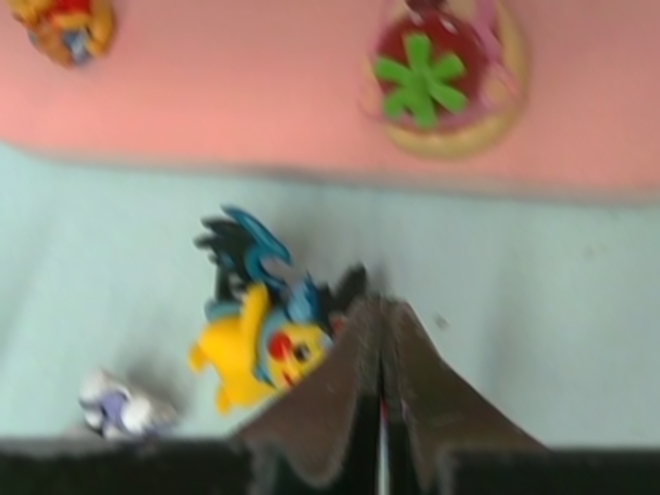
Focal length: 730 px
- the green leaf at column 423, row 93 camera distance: 7.6 in.
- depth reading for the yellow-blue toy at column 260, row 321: 9.5 in.
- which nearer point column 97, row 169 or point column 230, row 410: Point column 230, row 410.
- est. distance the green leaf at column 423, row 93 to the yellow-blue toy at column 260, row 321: 3.7 in.
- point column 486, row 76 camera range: 8.3 in.
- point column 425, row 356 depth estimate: 4.3 in.
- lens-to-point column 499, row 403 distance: 9.5 in.
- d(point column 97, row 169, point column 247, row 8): 3.9 in.
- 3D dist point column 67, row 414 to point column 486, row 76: 8.1 in.
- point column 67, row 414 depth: 11.6 in.
